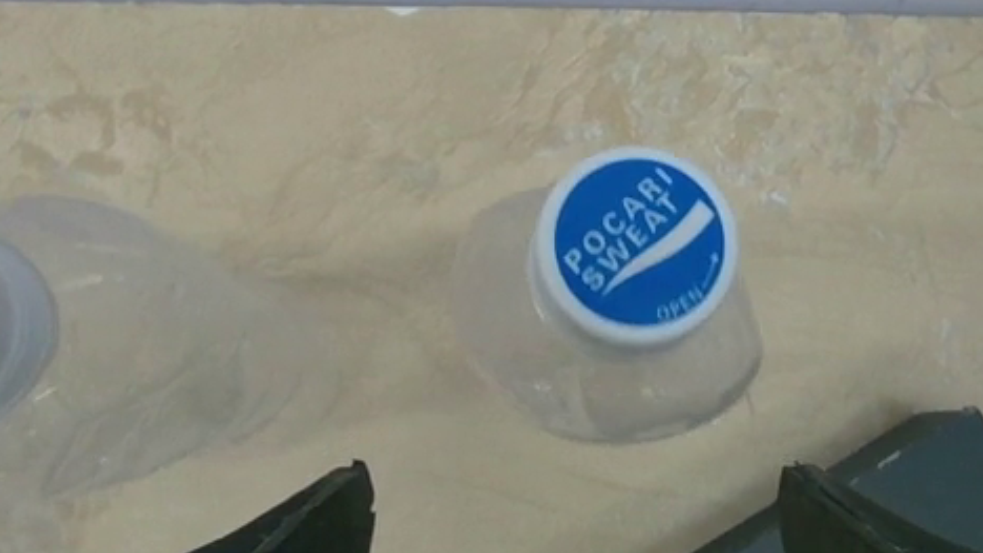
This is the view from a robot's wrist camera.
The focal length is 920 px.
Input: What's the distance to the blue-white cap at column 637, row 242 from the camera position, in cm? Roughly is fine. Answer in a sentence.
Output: Seen from the camera, the blue-white cap at column 637, row 242 lies at a depth of 13 cm.
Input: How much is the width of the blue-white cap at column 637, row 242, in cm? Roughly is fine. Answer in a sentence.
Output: The breadth of the blue-white cap at column 637, row 242 is about 3 cm.
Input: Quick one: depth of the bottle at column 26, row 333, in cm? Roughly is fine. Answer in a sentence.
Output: The camera sees the bottle at column 26, row 333 at a depth of 14 cm.
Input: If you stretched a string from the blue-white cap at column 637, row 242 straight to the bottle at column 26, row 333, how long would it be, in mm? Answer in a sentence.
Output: The Euclidean distance from the blue-white cap at column 637, row 242 to the bottle at column 26, row 333 measures 96 mm.
